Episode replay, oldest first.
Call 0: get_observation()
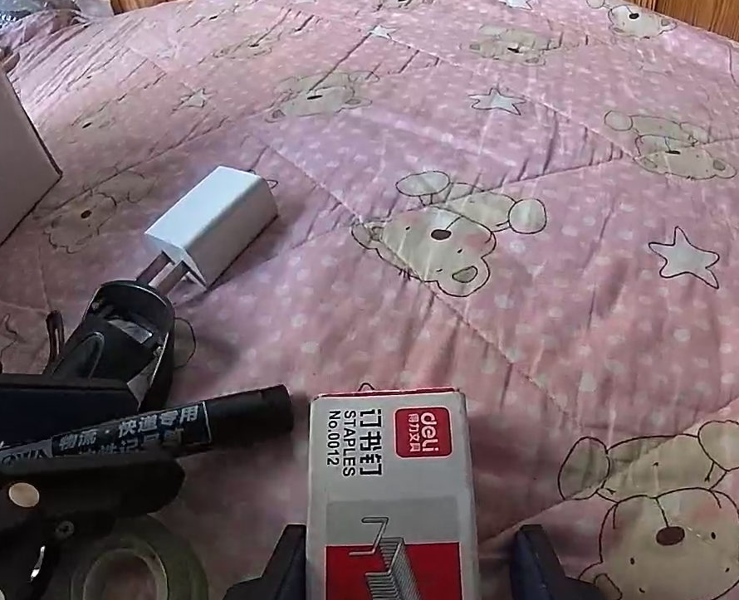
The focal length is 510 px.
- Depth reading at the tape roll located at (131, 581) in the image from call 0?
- Roughly 0.114 meters.
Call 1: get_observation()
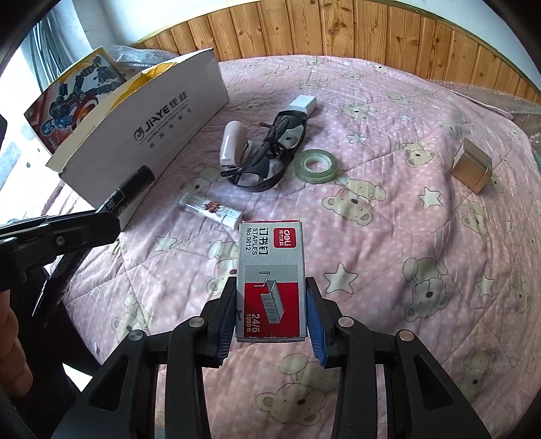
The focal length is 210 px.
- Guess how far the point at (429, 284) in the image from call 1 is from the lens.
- Roughly 0.131 meters.
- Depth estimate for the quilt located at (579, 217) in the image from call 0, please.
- Roughly 0.179 meters.
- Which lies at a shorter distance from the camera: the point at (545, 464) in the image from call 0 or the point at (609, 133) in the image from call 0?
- The point at (545, 464) in the image from call 0.
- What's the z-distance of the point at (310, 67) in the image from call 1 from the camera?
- Roughly 0.395 meters.
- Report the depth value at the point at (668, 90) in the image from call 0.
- Roughly 0.247 meters.
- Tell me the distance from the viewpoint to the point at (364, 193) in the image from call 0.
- Roughly 0.199 meters.
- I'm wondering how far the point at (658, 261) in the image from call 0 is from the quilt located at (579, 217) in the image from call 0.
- Roughly 0.034 meters.
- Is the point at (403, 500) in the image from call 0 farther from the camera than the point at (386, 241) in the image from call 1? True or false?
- False.
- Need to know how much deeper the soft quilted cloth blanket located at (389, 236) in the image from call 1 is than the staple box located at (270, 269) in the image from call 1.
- Roughly 0.058 meters.
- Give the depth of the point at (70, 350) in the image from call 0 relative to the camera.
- Roughly 0.144 meters.
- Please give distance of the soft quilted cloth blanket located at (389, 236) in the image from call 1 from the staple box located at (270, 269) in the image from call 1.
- Roughly 0.125 meters.
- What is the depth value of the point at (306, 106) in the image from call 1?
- Roughly 0.262 meters.
